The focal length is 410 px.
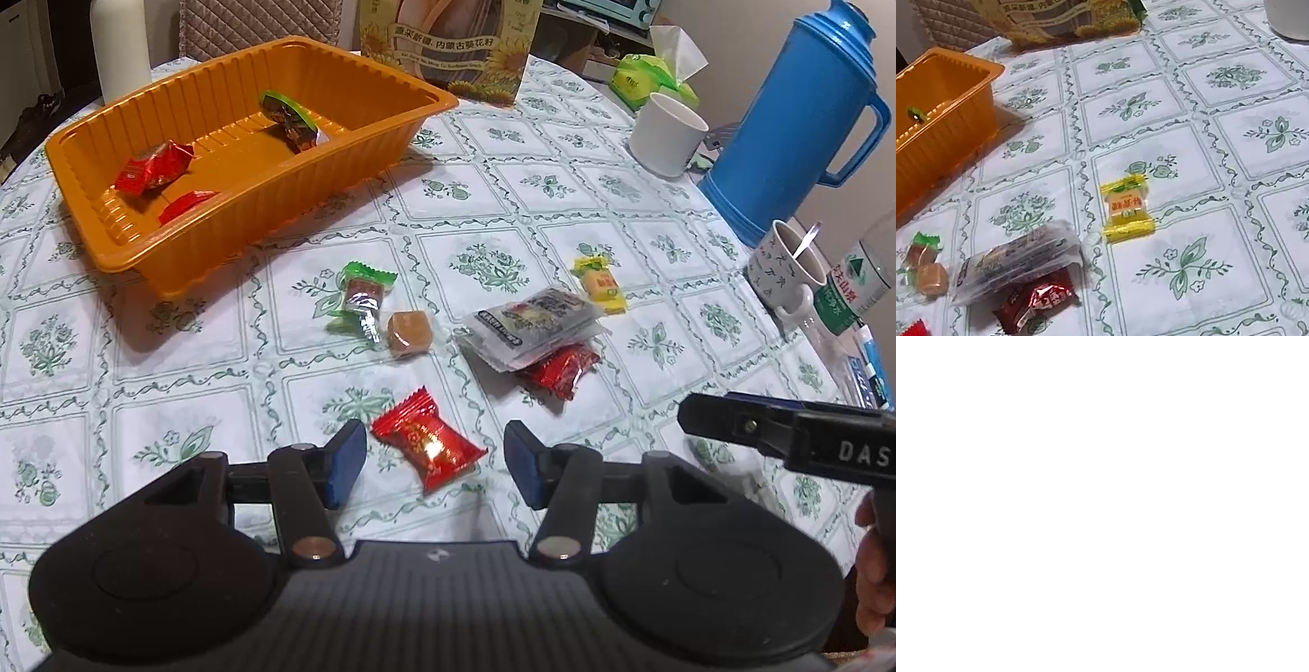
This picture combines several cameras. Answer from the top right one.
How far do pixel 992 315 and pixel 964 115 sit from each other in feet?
0.64

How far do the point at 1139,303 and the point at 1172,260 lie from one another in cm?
3.3

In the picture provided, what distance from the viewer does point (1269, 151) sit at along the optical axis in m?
0.28

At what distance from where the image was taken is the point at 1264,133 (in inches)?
11.42

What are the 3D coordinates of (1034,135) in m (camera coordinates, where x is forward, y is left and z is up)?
(0.381, 0.062, 0.031)

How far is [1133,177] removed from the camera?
285 millimetres

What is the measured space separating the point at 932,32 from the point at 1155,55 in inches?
37.87

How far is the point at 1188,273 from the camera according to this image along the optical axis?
0.740ft

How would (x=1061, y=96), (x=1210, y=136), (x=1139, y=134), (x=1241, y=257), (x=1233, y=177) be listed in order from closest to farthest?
(x=1241, y=257), (x=1233, y=177), (x=1210, y=136), (x=1139, y=134), (x=1061, y=96)

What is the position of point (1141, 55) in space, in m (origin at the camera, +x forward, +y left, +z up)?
(0.433, -0.042, 0.123)

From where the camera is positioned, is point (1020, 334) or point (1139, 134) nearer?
point (1020, 334)

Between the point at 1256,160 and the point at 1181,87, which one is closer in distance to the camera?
the point at 1256,160

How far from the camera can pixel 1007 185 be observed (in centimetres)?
33.6

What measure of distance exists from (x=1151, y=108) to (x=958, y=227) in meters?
0.19

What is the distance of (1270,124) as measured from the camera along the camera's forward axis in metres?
0.29

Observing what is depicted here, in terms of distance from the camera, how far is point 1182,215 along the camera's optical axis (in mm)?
258

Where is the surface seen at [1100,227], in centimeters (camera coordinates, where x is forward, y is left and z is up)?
(27.3, 0.1, -4.0)

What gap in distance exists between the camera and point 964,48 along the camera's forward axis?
119.0 centimetres

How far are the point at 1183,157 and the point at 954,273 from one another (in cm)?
18.9

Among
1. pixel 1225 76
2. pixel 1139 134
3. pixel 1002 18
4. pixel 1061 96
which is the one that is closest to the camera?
pixel 1139 134

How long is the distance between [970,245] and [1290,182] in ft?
0.77

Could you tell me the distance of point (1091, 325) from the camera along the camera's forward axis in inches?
8.68

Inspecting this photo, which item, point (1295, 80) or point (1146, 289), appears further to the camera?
point (1295, 80)
